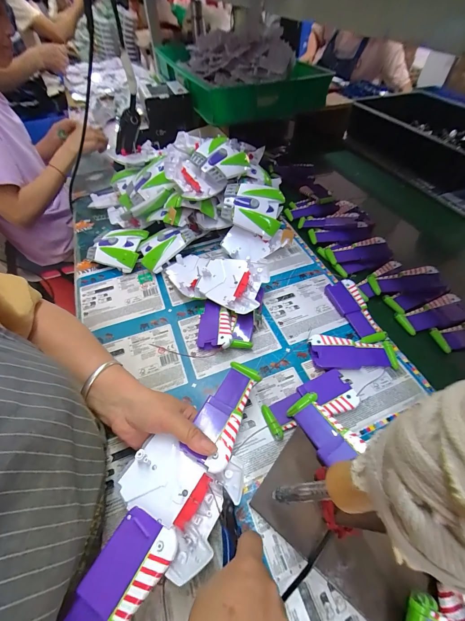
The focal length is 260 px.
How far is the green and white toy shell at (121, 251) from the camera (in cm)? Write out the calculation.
Endpoints: (88, 248), (135, 265)
Real size ≈ 9.8 cm
Apparent size = √((135 − 88)² + (265 − 248)²) = 50 px
Distance = focal length × real size ÷ apparent size = 260 × 9.8 ÷ 50 = 51.0 cm
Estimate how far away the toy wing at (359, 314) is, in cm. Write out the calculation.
Endpoints: (337, 282), (375, 342)
Real size ≈ 11.7 cm
Apparent size = √((375 − 337)² + (342 − 282)²) = 71 px
Distance = focal length × real size ÷ apparent size = 260 × 11.7 ÷ 71 = 42.8 cm
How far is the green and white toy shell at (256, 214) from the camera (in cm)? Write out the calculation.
Endpoints: (221, 211), (280, 225)
Real size ≈ 11.6 cm
Apparent size = √((280 − 221)² + (225 − 211)²) = 61 px
Distance = focal length × real size ÷ apparent size = 260 × 11.6 ÷ 61 = 49.4 cm
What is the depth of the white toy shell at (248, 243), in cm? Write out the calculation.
Endpoints: (225, 235), (268, 254)
Real size ≈ 9.1 cm
Apparent size = √((268 − 225)² + (254 − 235)²) = 47 px
Distance = focal length × real size ÷ apparent size = 260 × 9.1 ÷ 47 = 50.3 cm
